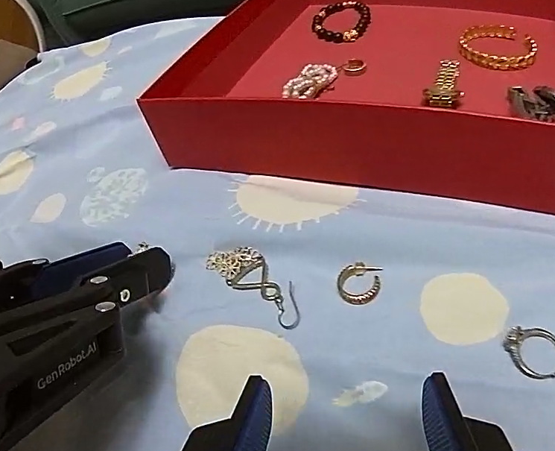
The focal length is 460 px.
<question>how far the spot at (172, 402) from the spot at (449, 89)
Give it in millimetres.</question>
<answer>217mm.</answer>
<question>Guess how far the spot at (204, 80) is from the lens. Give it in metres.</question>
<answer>0.282m.</answer>
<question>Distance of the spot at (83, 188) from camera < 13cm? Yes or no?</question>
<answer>No.</answer>
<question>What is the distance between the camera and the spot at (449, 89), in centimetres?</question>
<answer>24.4cm.</answer>
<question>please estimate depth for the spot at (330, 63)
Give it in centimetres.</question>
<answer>31.1cm.</answer>
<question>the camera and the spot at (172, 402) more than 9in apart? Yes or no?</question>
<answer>No.</answer>
